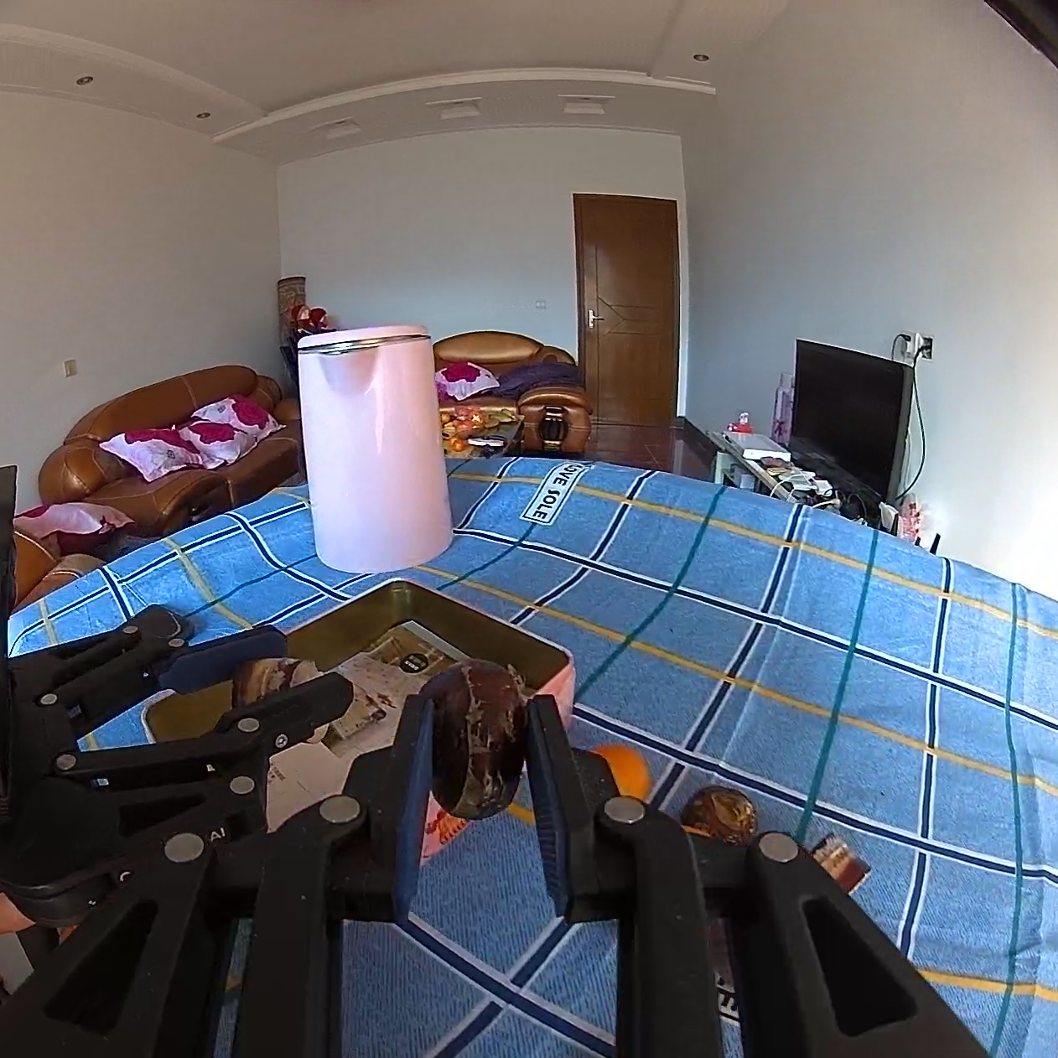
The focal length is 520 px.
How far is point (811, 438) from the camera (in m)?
1.67
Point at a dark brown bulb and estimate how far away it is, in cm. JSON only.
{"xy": [475, 697], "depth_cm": 11.0}
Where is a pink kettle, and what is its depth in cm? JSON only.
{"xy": [368, 391], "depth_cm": 39.4}
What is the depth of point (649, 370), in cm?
402.0
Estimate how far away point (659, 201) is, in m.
3.26
